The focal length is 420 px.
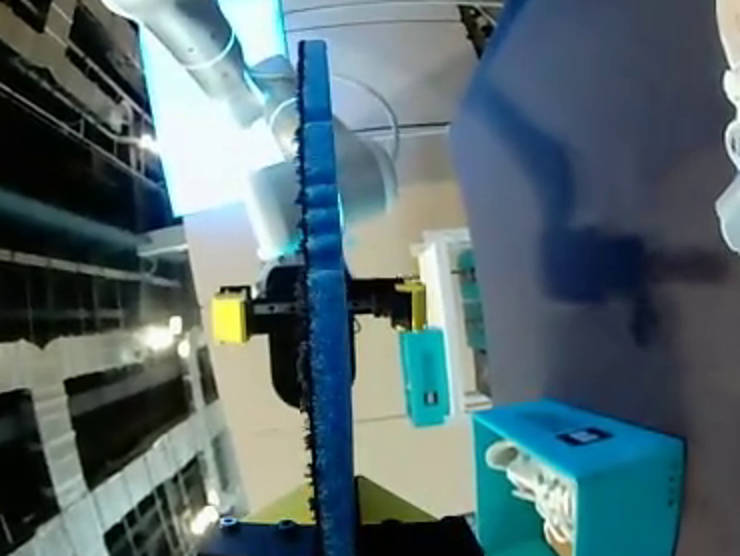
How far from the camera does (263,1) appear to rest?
1522 mm

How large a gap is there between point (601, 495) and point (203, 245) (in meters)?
2.206

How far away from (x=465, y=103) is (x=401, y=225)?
1.374 m

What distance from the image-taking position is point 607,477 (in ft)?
1.003

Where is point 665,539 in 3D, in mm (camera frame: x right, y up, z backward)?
(316, -259, -297)

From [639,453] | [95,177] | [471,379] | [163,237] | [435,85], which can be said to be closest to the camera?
[639,453]

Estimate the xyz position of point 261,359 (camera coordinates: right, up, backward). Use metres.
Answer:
(-0.601, -0.444, -2.253)

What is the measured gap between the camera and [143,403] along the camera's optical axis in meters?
5.545

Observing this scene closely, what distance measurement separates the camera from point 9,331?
328.6 centimetres

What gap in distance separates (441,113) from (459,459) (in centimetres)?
203.7

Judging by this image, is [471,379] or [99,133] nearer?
[471,379]

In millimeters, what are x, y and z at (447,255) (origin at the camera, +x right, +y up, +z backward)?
(327, 100, -1777)

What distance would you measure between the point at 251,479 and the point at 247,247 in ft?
4.614

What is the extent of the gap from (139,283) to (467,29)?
19.258 ft

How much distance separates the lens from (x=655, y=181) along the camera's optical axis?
1.145 feet

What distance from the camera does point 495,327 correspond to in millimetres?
912

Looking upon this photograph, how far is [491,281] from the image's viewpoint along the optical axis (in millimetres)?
906

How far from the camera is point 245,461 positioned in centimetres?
230.2

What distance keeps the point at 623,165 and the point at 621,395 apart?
27.1 cm

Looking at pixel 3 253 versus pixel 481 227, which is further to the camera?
pixel 3 253

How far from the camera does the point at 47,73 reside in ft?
12.277

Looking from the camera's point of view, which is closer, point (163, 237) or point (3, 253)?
point (3, 253)

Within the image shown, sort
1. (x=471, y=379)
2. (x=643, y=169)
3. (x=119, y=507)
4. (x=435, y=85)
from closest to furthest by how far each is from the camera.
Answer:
(x=643, y=169) < (x=471, y=379) < (x=435, y=85) < (x=119, y=507)
